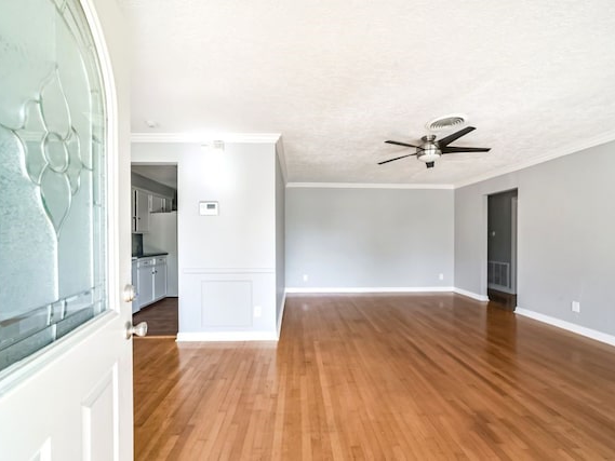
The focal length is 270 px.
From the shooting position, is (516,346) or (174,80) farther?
(516,346)

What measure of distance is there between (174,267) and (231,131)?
3642 mm

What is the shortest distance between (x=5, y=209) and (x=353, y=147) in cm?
343

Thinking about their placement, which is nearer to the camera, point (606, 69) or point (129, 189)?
point (129, 189)

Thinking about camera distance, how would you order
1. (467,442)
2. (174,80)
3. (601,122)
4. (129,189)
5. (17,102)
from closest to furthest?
(17,102) < (129,189) < (467,442) < (174,80) < (601,122)

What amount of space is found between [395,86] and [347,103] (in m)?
0.41

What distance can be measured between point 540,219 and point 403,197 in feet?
8.22

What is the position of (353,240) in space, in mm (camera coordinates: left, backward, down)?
(-1009, -5995, 214)

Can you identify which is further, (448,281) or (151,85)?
(448,281)

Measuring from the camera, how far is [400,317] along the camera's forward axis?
4.18 metres

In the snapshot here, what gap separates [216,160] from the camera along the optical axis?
10.6ft

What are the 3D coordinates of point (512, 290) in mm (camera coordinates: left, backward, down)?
(-4420, -5964, 1306)

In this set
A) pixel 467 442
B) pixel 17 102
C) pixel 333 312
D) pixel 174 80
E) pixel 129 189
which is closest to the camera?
pixel 17 102

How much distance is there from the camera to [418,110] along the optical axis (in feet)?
8.34

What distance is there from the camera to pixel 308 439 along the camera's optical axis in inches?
65.7

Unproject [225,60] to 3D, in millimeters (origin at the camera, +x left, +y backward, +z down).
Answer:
(550, -1830, -1133)

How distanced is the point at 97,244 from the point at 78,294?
17 cm

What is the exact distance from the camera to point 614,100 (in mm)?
2405

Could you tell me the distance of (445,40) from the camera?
164 cm

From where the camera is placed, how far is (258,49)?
171 cm

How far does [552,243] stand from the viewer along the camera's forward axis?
150 inches

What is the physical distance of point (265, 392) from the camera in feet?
7.11

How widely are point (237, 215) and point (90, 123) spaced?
7.80 feet
